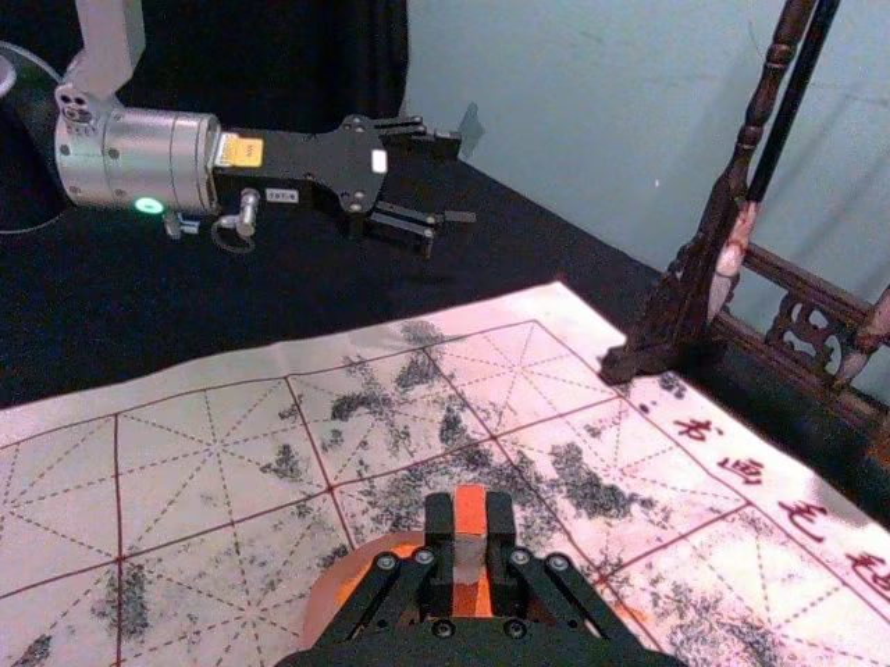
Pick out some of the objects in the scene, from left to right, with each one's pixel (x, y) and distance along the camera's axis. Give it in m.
1. white calligraphy mat: [189, 513], 0.267 m
2. calligraphy brush: [732, 256], 0.305 m
3. calligraphy brush: [875, 331], 0.243 m

